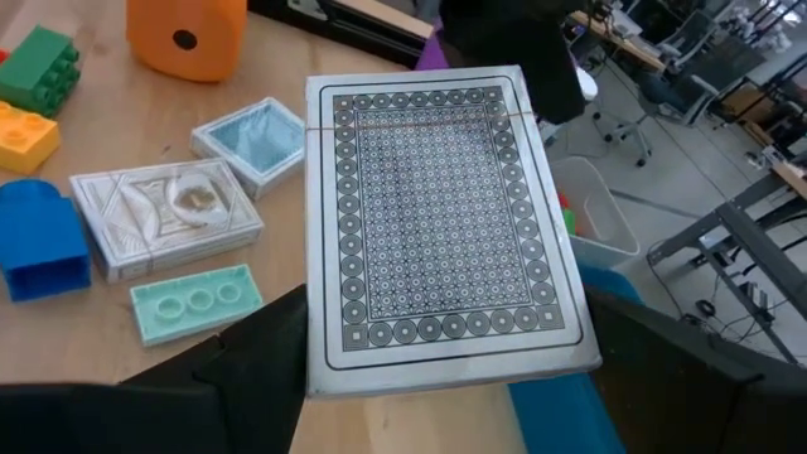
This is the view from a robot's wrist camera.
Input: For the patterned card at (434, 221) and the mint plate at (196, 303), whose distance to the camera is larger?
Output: The mint plate
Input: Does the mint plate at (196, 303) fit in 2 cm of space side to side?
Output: No
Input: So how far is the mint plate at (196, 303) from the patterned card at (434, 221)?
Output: 18.1 cm
